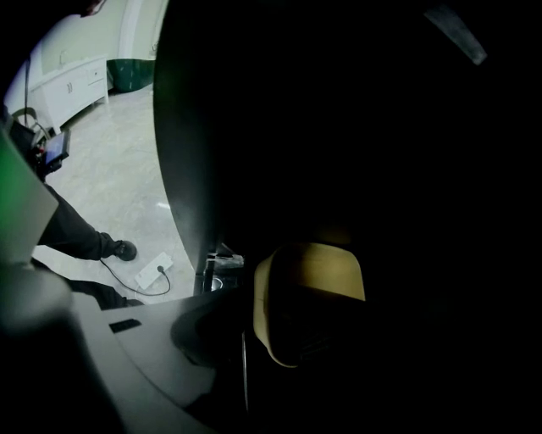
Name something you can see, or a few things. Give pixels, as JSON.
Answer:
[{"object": "yellow container", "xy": [309, 301]}]

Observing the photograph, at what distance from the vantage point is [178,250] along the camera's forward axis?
678mm

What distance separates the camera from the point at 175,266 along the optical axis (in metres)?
0.639

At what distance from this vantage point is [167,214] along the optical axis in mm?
715

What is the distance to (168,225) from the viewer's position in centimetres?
69.6

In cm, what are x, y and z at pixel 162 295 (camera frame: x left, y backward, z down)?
(59.8, -54.1, 41.5)

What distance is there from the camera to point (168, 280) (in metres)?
0.589

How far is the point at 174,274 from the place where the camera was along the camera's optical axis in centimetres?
62.2

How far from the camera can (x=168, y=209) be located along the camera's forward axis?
0.728 m

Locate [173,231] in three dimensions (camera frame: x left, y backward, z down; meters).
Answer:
(0.598, -0.699, 0.063)

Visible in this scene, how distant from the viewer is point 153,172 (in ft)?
2.477
